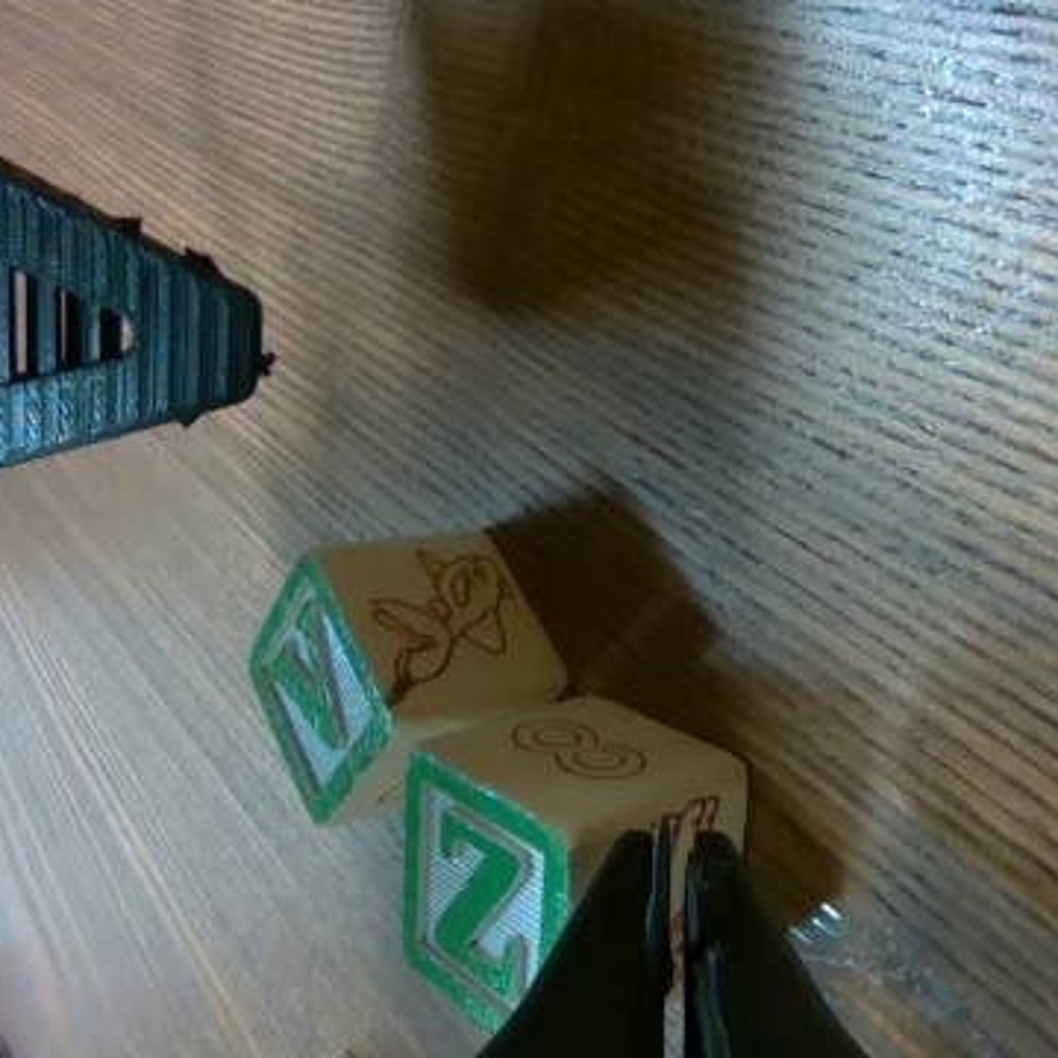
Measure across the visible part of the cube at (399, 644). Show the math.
Physical span ≈ 4.1 cm
Opposite edges: (269, 721), (513, 579)
Apparent span = √((513 − 269)² + (721 − 579)²) = 282 px
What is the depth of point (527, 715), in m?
0.12
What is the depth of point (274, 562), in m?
0.20
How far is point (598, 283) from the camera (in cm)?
12.9
